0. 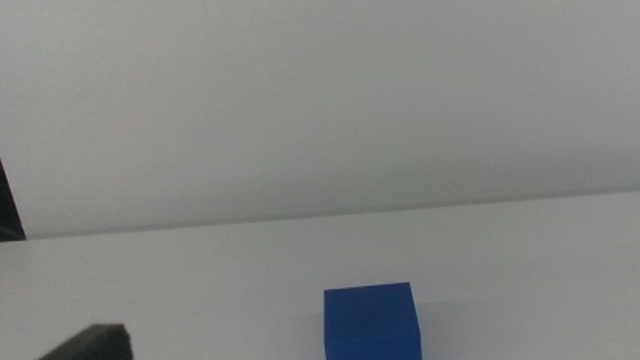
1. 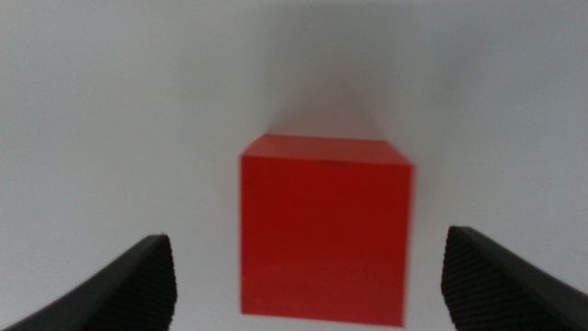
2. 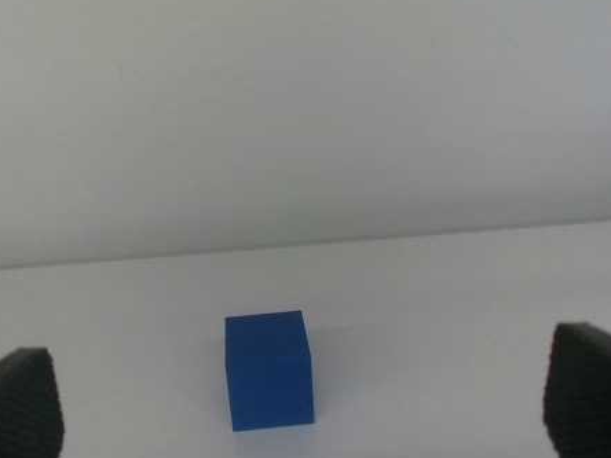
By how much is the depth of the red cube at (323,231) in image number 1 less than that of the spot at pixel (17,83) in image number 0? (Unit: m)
0.461 m
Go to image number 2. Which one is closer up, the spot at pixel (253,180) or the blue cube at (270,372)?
The blue cube at (270,372)
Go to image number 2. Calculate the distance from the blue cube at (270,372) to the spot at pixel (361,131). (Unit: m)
Roughly 0.309 m
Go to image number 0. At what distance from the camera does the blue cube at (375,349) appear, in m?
Roughly 0.351 m
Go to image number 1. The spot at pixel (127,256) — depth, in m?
Roughly 0.106 m
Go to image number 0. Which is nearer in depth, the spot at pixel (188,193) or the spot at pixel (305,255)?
The spot at pixel (305,255)
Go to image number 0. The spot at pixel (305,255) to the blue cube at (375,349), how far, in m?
Roughly 0.188 m
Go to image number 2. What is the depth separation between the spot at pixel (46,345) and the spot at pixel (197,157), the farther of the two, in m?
Roughly 0.132 m
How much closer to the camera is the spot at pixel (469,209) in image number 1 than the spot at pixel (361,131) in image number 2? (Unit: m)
0.437 m
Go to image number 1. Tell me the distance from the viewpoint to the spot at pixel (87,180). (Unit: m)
Roughly 0.169 m
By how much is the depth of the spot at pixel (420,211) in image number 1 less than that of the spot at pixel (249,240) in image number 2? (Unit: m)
0.469 m
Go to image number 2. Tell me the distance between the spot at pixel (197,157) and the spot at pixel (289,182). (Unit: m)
Roughly 0.093 m
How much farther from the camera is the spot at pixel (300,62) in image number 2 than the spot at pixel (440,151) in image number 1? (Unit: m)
0.406 m
